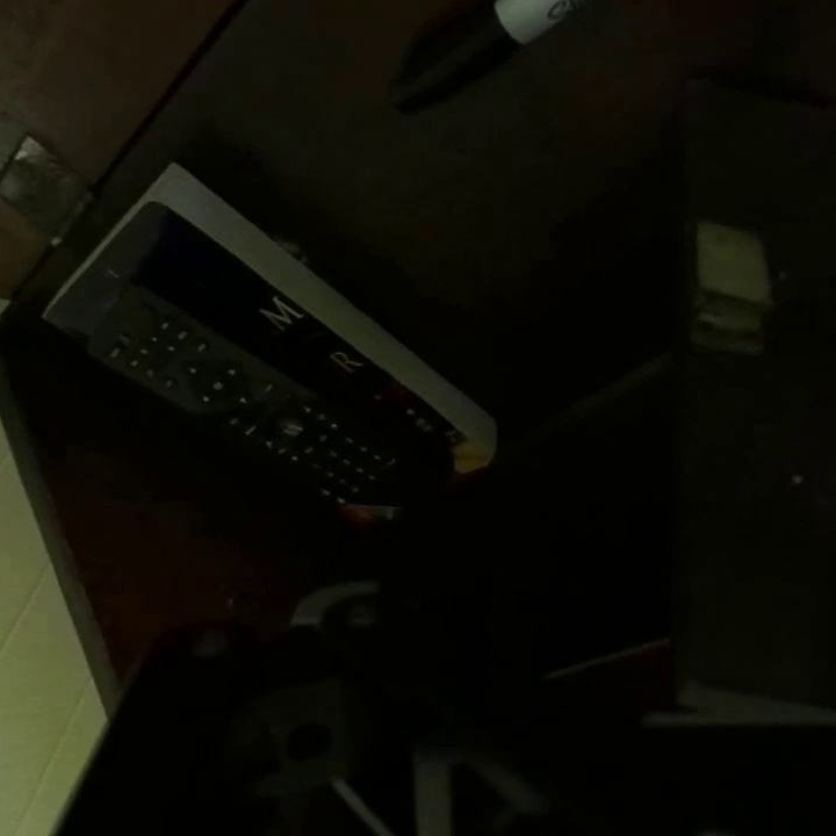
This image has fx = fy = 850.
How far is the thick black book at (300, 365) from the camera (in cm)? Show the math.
True size ≈ 18.5 cm
Edges: (107, 239), (462, 472)
Size in pixels = √((462 − 107)² + (472 − 239)²) = 425 px
Distance from the camera = focal length × true size / size in pixels = 850 × 18.5 / 425 = 37.0 cm
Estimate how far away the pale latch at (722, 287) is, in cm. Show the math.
True size ≈ 2.2 cm
Edges: (694, 286), (771, 289)
Size in pixels = √((771 − 694)² + (289 − 286)²) = 77 px
Distance from the camera = focal length × true size / size in pixels = 850 × 2.2 / 77 = 24.3 cm
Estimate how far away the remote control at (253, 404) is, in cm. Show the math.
True size ≈ 15.3 cm
Edges: (104, 325), (416, 492)
Size in pixels = √((416 − 104)² + (492 − 325)²) = 354 px
Distance from the camera = focal length × true size / size in pixels = 850 × 15.3 / 354 = 36.7 cm
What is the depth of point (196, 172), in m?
0.35
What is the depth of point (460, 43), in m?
0.28
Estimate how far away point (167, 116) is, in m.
0.34
